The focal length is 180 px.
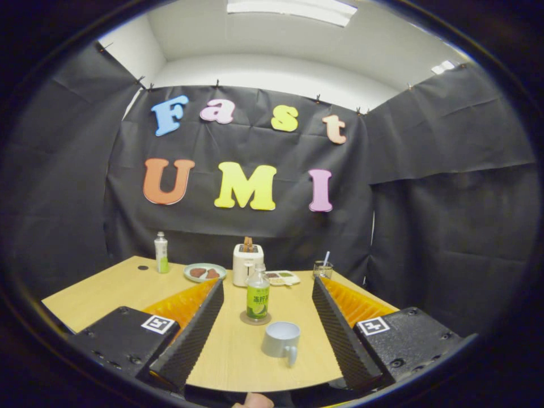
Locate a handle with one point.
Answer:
(292, 355)

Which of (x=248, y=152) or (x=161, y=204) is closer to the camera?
(x=161, y=204)

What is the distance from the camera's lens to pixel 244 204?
3.358 feet

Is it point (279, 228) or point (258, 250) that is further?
point (279, 228)

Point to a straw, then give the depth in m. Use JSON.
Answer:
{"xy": [327, 256], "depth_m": 0.848}

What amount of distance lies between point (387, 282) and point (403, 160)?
0.900 meters

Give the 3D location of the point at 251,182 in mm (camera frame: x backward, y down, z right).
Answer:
(-1054, -142, -117)

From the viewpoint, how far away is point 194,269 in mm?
754

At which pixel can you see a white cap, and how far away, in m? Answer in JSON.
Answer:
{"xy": [259, 267], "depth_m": 0.465}

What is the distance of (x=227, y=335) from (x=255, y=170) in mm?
956

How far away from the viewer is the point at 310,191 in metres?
1.107

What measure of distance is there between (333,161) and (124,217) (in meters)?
1.381

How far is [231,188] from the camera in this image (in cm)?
102.2

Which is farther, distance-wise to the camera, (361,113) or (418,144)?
(361,113)

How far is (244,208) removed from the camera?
102.1 centimetres

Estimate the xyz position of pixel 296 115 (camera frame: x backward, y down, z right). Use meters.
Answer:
(-1.176, -0.736, 0.178)

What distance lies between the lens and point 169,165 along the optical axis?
936 mm

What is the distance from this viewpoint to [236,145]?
41.92 inches

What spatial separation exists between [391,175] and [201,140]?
48.81 inches

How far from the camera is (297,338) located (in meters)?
0.258

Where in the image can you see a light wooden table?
[114,292]

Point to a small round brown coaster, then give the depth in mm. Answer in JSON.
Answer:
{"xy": [253, 322], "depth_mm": 416}
